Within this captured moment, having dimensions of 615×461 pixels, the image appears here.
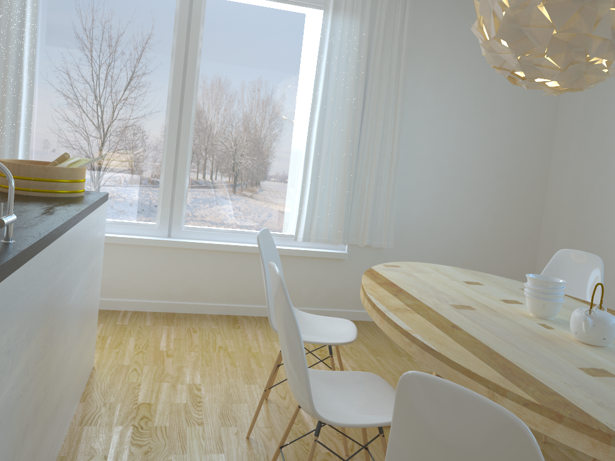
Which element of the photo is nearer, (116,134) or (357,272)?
(116,134)

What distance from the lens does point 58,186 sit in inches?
98.3

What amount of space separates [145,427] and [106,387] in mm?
452

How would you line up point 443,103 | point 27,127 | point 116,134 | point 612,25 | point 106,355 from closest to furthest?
point 612,25 → point 106,355 → point 27,127 → point 116,134 → point 443,103

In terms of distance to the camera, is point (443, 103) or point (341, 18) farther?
point (443, 103)

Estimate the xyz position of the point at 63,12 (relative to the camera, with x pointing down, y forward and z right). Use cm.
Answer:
(-151, 374, -169)

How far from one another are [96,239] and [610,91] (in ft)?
12.1

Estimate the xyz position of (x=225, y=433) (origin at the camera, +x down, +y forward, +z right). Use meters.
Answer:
(0.90, 2.51, -0.36)

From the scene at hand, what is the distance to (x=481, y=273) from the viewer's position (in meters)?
3.05

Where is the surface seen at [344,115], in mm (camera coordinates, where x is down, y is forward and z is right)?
(-867, 4103, 279)

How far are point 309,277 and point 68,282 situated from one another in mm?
2470

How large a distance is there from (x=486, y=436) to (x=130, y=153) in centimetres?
355

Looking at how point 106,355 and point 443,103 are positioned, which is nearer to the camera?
point 106,355

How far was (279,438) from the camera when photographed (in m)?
2.52

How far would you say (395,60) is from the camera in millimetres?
4148

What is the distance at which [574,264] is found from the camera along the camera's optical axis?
314cm

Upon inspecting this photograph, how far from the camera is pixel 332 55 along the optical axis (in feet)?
13.3

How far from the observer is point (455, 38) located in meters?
4.29

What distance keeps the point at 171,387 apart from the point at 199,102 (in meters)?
2.09

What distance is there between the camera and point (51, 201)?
2.32 metres

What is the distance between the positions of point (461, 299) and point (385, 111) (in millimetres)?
2165

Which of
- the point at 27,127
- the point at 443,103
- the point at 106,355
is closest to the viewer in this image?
the point at 106,355

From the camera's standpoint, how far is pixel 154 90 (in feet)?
13.0
